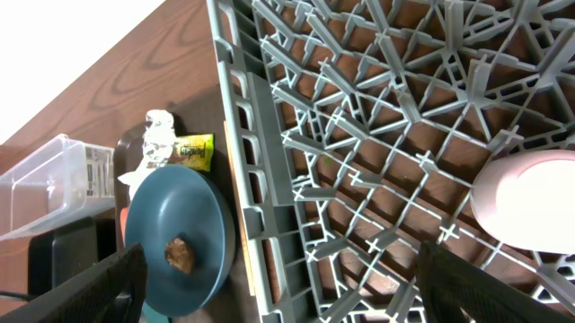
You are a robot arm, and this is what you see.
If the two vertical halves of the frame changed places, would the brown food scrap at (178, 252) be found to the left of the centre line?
no
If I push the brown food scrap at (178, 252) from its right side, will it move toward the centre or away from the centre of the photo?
away from the centre
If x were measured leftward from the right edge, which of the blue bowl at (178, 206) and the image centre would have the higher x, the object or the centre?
the object
